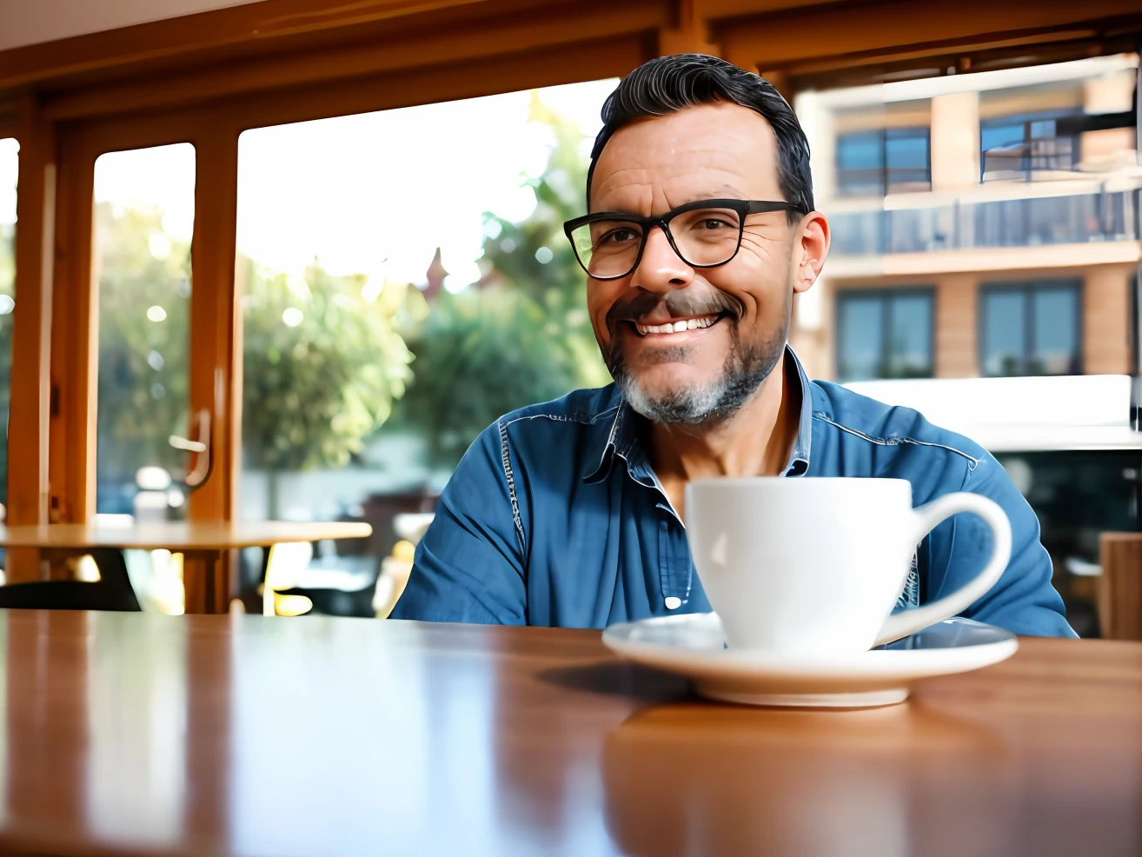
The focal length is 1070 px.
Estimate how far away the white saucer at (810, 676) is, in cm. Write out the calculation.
Endpoints: (605, 644), (1015, 652)
Real size ≈ 14.7 cm
Size in the image = √((1015 − 605)² + (652 − 644)²) = 410 px
Depth = focal length × real size ÷ size in the image = 1070 × 14.7 ÷ 410 = 38.4 cm
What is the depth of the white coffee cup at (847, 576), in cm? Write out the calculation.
Endpoints: (688, 543), (1012, 543)
Real size ≈ 12.8 cm
Size in the image = 1012 − 688 = 324 px
Depth = focal length × real size ÷ size in the image = 1070 × 12.8 ÷ 324 = 42.3 cm
